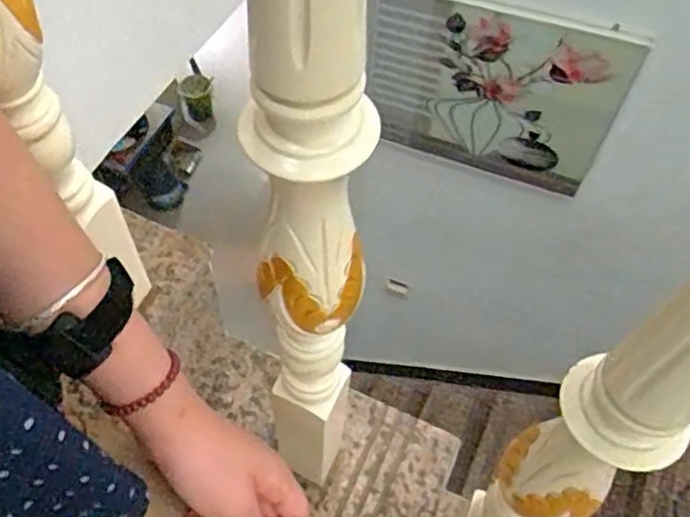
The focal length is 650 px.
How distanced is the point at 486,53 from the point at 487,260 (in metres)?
0.800

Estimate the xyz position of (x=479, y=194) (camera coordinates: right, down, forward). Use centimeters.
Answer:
(37.9, -18.2, 194.3)

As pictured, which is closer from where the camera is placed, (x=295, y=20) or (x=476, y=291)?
(x=295, y=20)

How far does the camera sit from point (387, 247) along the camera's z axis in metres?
2.356

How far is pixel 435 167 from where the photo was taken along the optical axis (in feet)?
6.338

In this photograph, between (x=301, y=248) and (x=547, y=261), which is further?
(x=547, y=261)

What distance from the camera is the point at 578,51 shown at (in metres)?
1.473

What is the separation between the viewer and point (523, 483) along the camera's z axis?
1.277ft

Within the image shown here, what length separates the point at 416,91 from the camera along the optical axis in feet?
5.776

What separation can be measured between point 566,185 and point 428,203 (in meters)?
0.452

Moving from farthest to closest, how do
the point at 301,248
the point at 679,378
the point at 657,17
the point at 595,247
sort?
the point at 595,247
the point at 657,17
the point at 301,248
the point at 679,378

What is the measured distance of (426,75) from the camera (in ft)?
5.606

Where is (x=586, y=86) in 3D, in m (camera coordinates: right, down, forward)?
(0.527, -0.379, 1.529)

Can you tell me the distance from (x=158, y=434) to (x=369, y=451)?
294mm

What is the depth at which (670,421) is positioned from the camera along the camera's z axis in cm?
27.9

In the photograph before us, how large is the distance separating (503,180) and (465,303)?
68.7cm

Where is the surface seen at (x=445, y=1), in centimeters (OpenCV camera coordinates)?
(22.0, -57.6, 151.5)

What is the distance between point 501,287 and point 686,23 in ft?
3.599

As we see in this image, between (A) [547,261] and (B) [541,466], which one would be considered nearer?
(B) [541,466]

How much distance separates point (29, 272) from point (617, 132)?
5.013 feet

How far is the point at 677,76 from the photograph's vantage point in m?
1.439

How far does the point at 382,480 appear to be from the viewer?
24.01 inches

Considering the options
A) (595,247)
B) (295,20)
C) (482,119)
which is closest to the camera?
(295,20)
